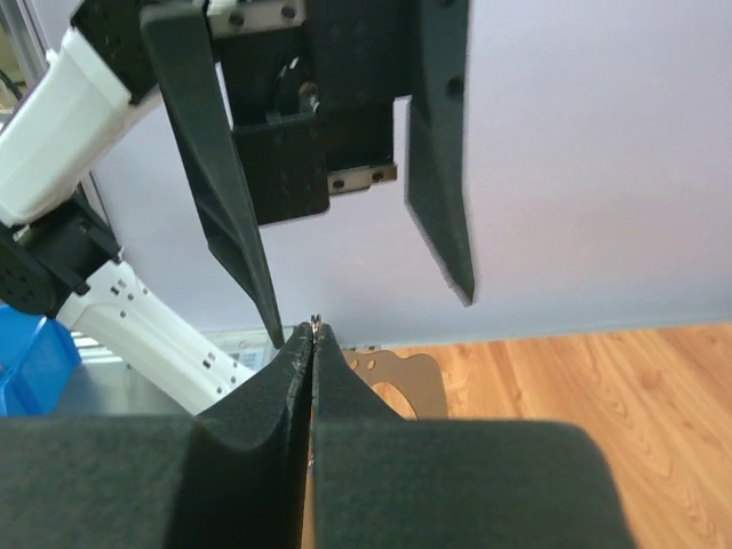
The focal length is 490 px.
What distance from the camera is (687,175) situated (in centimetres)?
69.8

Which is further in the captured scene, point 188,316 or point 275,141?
point 188,316

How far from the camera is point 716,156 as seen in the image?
68.5 centimetres

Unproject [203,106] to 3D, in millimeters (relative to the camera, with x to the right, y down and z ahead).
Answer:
(-57, -59, 169)

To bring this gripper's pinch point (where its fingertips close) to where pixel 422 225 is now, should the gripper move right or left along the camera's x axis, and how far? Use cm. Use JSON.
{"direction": "right", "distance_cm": 4.0}

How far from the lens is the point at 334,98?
0.20m

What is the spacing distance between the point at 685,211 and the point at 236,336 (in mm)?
701

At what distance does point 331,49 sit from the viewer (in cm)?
19.2

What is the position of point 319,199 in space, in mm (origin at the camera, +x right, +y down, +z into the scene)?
(-22, -35, 229)

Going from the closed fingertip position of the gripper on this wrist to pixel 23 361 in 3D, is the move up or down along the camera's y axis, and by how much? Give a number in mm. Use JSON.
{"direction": "down", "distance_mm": 96}

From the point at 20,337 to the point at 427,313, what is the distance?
63.4 cm

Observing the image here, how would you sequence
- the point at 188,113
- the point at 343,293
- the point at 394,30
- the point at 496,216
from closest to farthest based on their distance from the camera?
the point at 188,113, the point at 394,30, the point at 496,216, the point at 343,293

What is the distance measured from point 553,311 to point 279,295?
1.440ft

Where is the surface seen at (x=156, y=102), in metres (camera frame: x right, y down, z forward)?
(-0.128, -0.105, 0.291)

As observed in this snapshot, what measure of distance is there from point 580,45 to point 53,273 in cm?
62.3

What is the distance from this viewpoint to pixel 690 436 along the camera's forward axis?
1.947 feet

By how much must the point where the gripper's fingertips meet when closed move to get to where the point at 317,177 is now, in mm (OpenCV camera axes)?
(-6, -62, 72)

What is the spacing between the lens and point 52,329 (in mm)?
688

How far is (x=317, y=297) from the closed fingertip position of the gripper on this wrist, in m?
0.64

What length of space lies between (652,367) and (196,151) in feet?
2.31

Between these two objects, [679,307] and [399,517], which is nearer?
[399,517]

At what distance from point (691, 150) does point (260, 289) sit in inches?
28.08

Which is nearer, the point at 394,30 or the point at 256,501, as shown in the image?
the point at 256,501

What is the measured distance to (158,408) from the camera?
2.200 feet

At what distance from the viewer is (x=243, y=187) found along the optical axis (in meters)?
0.17

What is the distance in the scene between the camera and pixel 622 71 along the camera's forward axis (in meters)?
0.62

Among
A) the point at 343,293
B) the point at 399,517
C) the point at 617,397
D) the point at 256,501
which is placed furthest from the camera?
the point at 343,293
